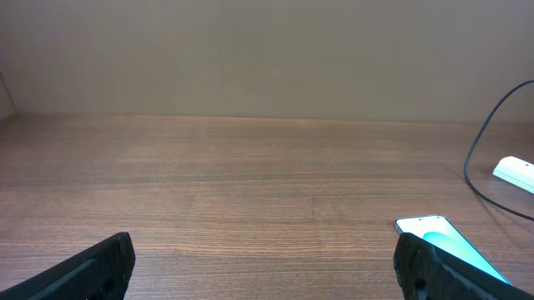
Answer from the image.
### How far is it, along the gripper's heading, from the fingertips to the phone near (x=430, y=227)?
7.3 inches

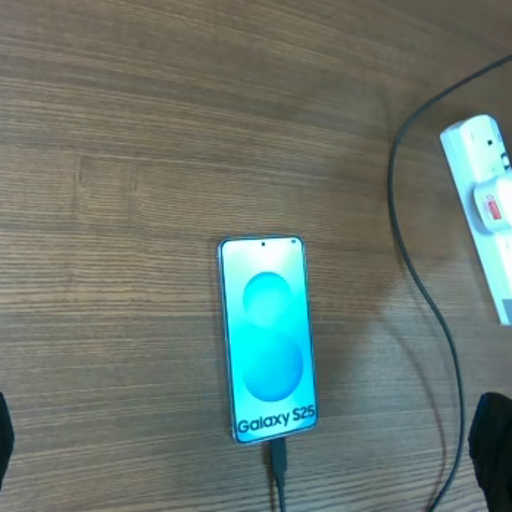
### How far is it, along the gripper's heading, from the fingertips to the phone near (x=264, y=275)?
9.4 inches

